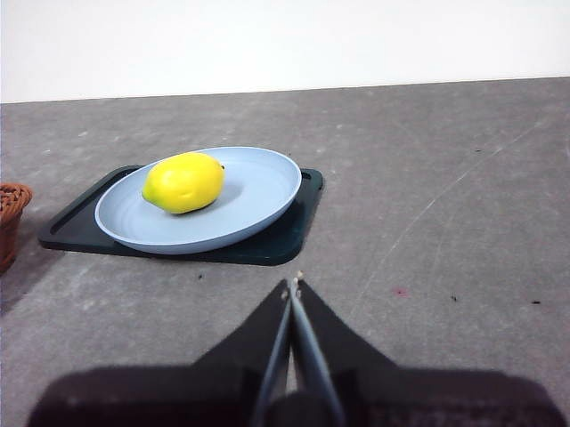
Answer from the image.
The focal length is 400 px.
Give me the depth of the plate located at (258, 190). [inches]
16.4 in.
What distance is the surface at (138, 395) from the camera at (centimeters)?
5.3 cm.
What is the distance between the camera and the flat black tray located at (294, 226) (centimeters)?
36.4 cm.
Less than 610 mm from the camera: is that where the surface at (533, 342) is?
Yes.
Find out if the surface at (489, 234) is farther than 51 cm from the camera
No.
